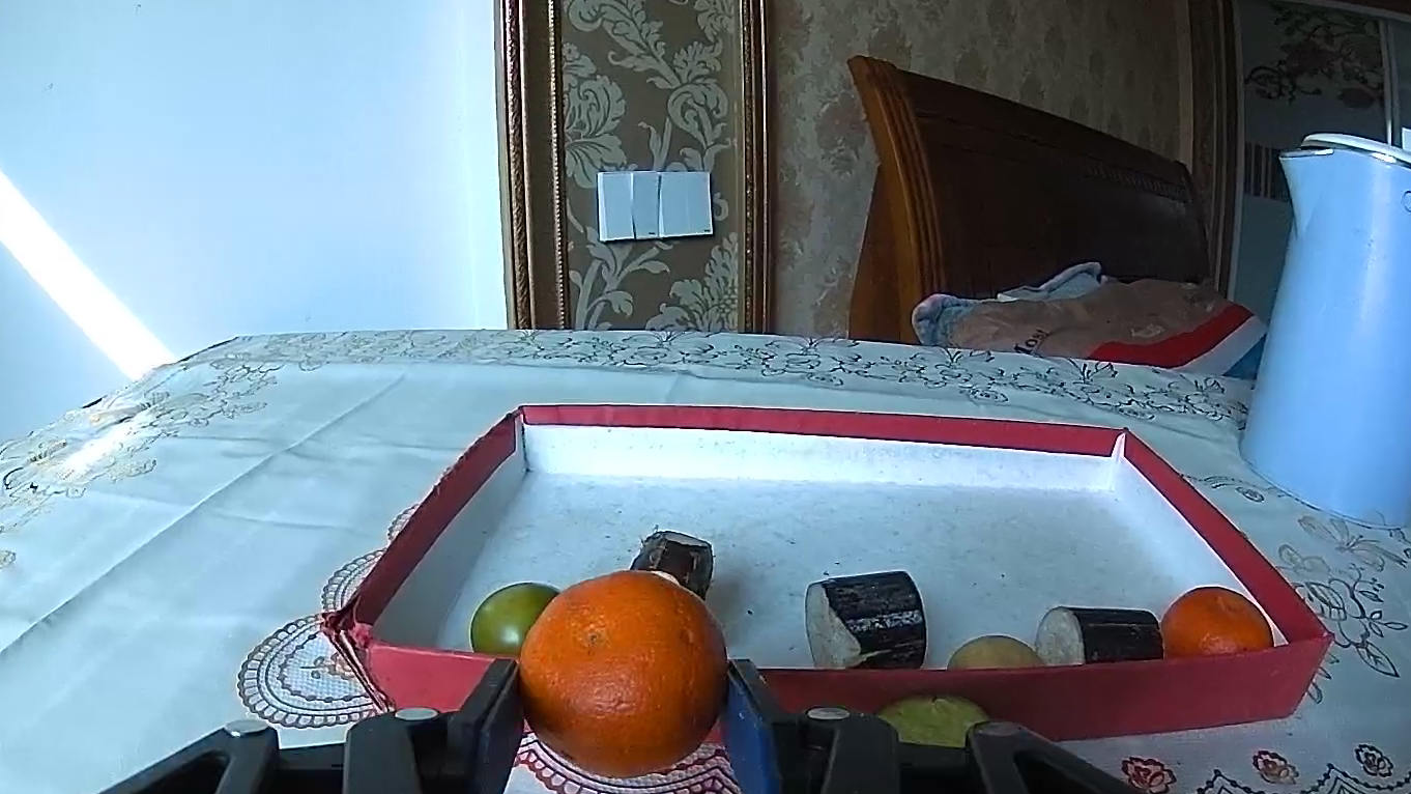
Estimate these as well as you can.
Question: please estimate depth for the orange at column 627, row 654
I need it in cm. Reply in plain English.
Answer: Along the camera's viewing axis, the orange at column 627, row 654 is 14.0 cm out.

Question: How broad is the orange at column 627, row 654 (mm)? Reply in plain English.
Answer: The physical width of the orange at column 627, row 654 comes out to 39 mm.

